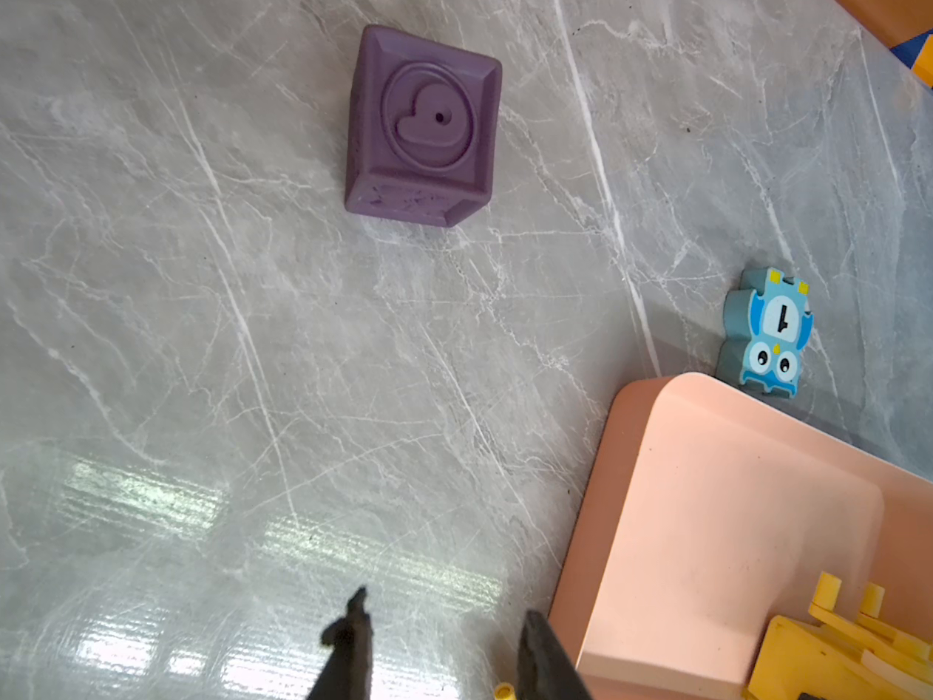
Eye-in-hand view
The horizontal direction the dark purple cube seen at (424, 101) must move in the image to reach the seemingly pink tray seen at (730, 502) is right.
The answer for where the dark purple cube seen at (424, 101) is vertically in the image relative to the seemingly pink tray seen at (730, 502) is up.
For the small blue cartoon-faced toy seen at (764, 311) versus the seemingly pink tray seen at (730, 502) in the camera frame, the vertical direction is up.
